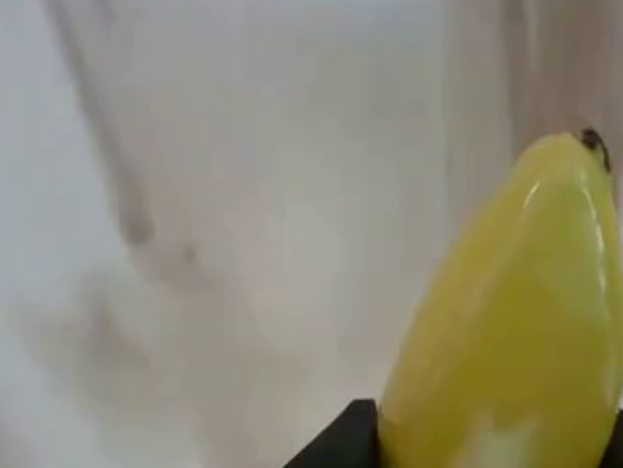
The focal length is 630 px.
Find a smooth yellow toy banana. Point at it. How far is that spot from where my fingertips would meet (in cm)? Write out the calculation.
Where the fingertips would meet: pixel (463, 429), depth: about 11.0 cm
Smooth yellow toy banana: pixel (501, 400), depth: about 8.5 cm
Forward = object depth - fingertip depth = 8.5 - 11.0 = -2.5 cm
Right of the fingertips: about 0.3 cm
Down from the fingertips: about -0.8 cm
Distance = sqrt(forward^2 + right^2 + down^2) = sqrt((-2.5)^2 + 0.3^2 + (-0.8)^2) = 2.6 cm
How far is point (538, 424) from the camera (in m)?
0.085
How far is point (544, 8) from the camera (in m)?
0.140
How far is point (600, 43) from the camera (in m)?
0.143
